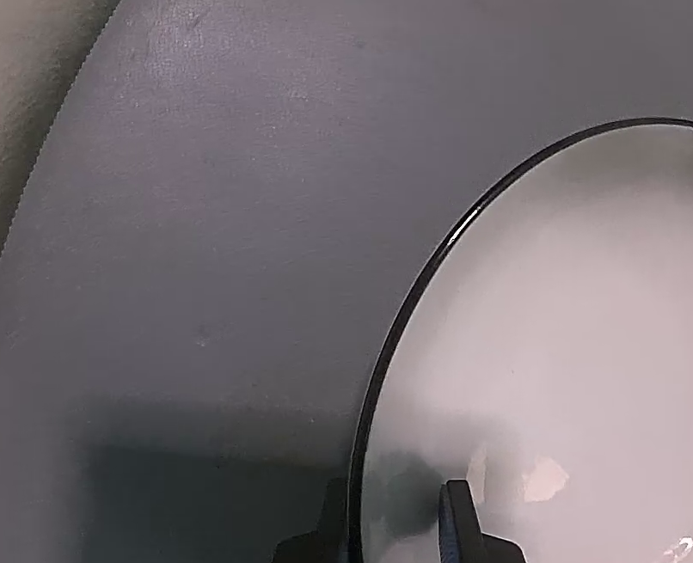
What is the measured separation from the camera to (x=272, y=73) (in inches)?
4.88

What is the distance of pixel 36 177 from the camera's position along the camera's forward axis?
4.53 inches

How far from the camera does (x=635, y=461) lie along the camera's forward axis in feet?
0.414

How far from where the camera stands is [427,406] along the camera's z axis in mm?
114

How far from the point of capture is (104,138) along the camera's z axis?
118mm

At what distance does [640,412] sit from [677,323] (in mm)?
28

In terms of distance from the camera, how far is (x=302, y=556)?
0.281 feet

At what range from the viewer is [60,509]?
0.370ft

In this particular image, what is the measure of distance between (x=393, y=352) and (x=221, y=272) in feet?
0.145

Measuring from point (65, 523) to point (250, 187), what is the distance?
98 millimetres

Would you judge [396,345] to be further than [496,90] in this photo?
No

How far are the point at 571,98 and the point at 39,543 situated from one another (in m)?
0.191

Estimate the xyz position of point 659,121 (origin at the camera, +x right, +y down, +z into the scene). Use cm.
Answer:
(7.4, -4.2, 10.9)

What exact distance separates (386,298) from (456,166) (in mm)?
38

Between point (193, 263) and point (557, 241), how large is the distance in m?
0.086

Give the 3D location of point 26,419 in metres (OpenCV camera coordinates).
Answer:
(-0.082, 0.031, 0.113)

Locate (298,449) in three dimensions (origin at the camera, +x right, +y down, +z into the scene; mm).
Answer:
(-12, 40, 122)

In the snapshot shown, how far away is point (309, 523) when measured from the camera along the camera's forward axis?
12.2cm

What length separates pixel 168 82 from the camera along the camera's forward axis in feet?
0.395
